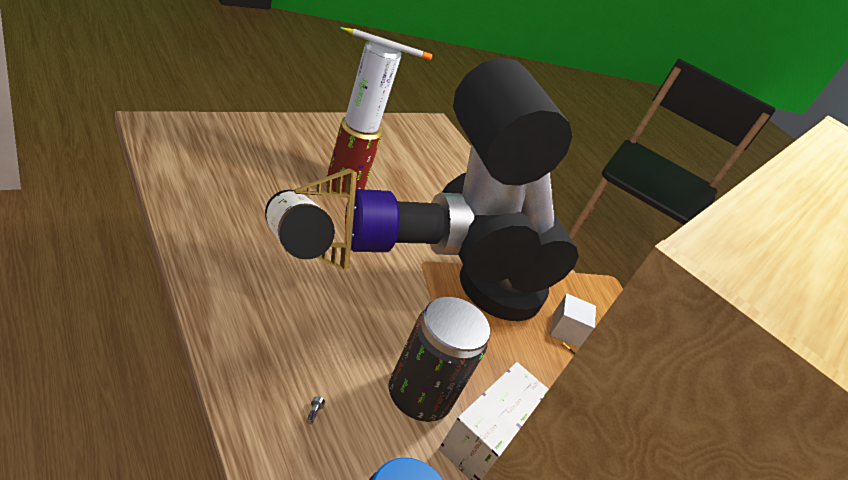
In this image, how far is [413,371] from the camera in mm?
711

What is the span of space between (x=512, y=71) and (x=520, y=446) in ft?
1.457

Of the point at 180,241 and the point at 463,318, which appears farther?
the point at 180,241

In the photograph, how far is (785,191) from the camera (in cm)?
44.1

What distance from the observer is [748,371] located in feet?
1.045

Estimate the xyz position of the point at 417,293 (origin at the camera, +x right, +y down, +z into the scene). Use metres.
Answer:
(-0.009, 0.078, 0.918)

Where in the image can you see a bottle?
(299, 224)

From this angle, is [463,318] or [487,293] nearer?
[463,318]

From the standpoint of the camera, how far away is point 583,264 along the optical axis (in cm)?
276.4

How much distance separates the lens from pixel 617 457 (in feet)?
1.284

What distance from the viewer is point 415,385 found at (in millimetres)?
717

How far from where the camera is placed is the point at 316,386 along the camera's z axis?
2.450 feet

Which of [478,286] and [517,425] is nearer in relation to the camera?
[517,425]

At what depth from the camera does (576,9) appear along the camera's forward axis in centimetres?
420.2

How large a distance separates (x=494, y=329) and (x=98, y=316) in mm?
1384

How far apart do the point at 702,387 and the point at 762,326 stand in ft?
0.166

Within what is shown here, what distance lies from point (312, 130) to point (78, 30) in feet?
7.692

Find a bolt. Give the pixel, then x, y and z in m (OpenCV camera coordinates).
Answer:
[316,406], at (-0.122, 0.189, 0.714)

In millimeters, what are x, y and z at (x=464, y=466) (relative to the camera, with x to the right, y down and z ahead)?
(46, 257, 715)
